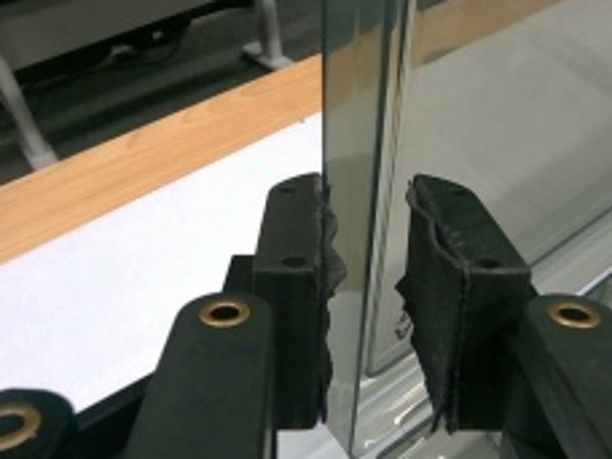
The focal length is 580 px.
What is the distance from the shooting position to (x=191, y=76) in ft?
6.274

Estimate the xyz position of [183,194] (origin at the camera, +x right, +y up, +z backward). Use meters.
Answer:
(-0.062, 0.018, -0.304)

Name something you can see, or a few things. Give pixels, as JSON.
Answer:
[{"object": "upright lid", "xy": [565, 89]}]

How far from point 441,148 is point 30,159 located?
163.5cm

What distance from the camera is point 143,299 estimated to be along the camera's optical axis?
25.0 cm

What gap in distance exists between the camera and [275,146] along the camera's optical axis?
329mm

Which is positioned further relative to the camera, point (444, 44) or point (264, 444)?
point (444, 44)

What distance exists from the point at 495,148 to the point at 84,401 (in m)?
0.168

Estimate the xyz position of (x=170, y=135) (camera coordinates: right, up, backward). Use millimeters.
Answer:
(-88, 61, -387)

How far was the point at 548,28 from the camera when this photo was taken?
0.127 m

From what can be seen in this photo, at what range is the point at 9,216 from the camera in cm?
33.6

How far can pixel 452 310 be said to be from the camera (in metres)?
0.081

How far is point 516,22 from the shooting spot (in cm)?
11.7

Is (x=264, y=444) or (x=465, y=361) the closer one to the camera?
(x=264, y=444)

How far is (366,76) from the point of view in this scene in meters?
0.095

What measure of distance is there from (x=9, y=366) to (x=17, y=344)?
1.1 cm

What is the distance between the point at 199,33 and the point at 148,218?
6.640 ft

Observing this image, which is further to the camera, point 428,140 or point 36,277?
point 36,277
